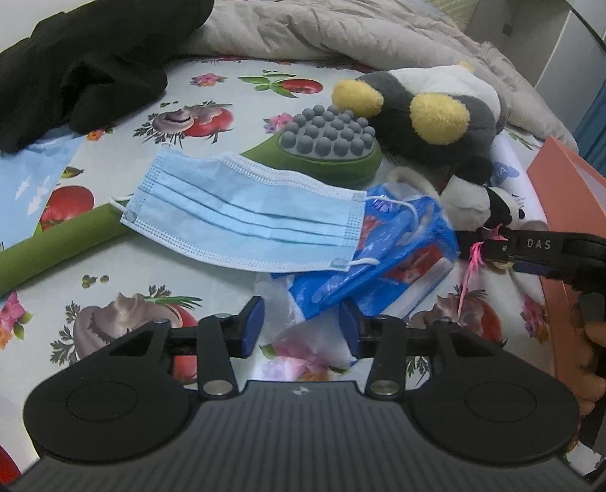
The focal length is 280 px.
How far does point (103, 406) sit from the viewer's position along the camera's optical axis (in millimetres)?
42

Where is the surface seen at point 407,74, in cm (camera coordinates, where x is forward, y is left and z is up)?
(27.7, -12.4, 19.3)

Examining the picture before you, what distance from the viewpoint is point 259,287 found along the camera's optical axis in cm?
17.3

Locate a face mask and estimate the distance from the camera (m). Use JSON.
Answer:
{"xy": [246, 223], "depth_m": 0.199}

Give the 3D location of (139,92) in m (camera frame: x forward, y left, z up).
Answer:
(0.287, 0.210, 0.189)

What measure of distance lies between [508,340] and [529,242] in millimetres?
102

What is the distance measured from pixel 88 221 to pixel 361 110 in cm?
27.5

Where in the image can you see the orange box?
[568, 181]

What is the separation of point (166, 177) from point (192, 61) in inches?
14.59

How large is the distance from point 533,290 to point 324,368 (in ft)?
0.86

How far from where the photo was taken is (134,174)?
0.798ft

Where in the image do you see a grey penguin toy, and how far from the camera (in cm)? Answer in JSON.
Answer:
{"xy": [428, 109], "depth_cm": 21.4}

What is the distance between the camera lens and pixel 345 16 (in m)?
0.45

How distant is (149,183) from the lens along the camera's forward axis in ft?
0.64

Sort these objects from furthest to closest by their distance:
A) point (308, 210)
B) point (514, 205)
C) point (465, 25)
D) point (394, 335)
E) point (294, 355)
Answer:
point (465, 25) > point (514, 205) > point (308, 210) > point (294, 355) > point (394, 335)

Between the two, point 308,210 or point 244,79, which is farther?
point 244,79

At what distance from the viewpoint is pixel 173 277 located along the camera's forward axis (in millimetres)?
191

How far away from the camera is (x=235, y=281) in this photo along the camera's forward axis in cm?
19.9

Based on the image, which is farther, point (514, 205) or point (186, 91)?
point (186, 91)

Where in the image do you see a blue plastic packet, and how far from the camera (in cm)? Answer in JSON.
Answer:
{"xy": [383, 260], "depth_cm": 16.1}

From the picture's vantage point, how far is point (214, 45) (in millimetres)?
422

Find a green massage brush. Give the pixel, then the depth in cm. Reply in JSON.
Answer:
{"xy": [330, 145], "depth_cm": 24.1}
